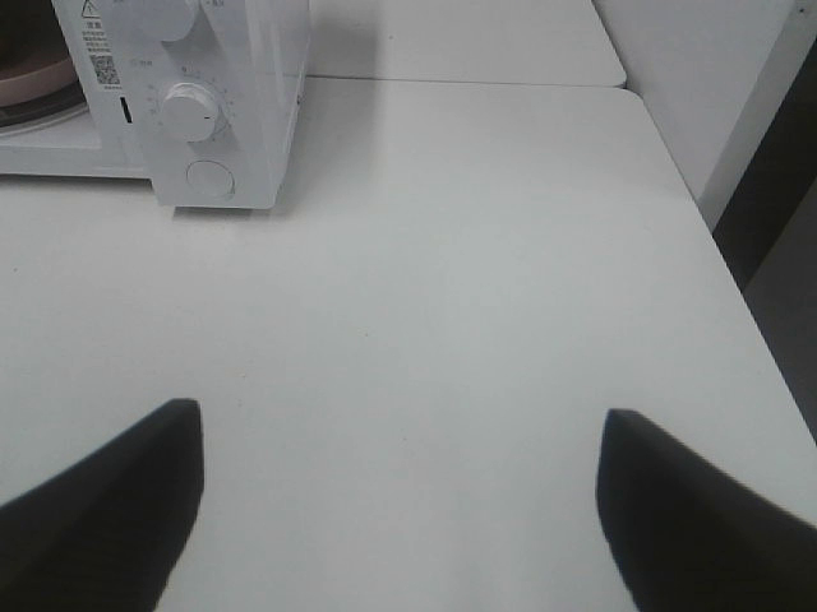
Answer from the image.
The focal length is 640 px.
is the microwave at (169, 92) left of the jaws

Yes.

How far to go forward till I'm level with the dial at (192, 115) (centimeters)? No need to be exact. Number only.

35

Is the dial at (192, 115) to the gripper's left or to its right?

left

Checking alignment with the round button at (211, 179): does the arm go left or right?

left

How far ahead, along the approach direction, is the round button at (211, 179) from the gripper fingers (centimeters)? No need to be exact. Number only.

39

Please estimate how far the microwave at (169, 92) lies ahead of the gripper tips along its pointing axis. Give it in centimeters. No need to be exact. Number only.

36

